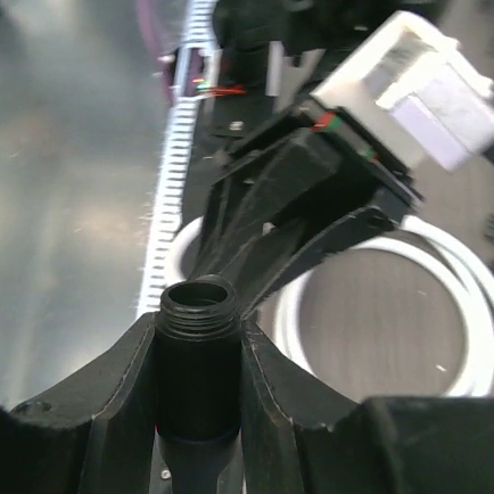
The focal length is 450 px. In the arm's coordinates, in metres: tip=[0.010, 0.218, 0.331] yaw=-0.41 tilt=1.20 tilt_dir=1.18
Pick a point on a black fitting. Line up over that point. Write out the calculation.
Black fitting: pixel (198, 350)
Spot straight below the gripper: (198, 326)
Gap right in the picture ≈ 0.002 m
Gap up in the picture ≈ -0.012 m
Picture right, in the arm's axes = (cos(yaw), sin(yaw)) = (cos(-0.41), sin(-0.41)) = (0.917, -0.399)
Picture up, in the arm's axes = (-sin(yaw), cos(yaw)) = (0.399, 0.917)
Move = gap right · picture right + gap up · picture up = 0.002 · (0.917, -0.399) + (-0.012) · (0.399, 0.917) = (-0.003, -0.012) m
New position = tip + move = (0.010, 0.218) + (-0.003, -0.012) = (0.007, 0.206) m
Distance to move = √((-0.003)² + (-0.012)²) = 0.012 m
Lined up already (within 0.02 m)? 0.012 < 0.02, so yes
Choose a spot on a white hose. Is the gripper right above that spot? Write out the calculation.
White hose: pixel (469, 281)
Spot straight below the gripper: (198, 326)
Gap right in the picture ≈ 0.266 m
Gap up in the picture ≈ 0.110 m
Picture right, in the arm's axes = (cos(yaw), sin(yaw)) = (cos(-0.41), sin(-0.41)) = (0.917, -0.399)
Picture up, in the arm's axes = (-sin(yaw), cos(yaw)) = (0.399, 0.917)
Move = gap right · picture right + gap up · picture up = 0.266 · (0.917, -0.399) + 0.110 · (0.399, 0.917) = (0.288, -0.005) m
New position = tip + move = (0.010, 0.218) + (0.288, -0.005) = (0.298, 0.213) m
Distance to move = √(0.288² + (-0.005)²) = 0.288 m
Lined up (within 0.02 m)? 0.288 ≥ 0.02, so no
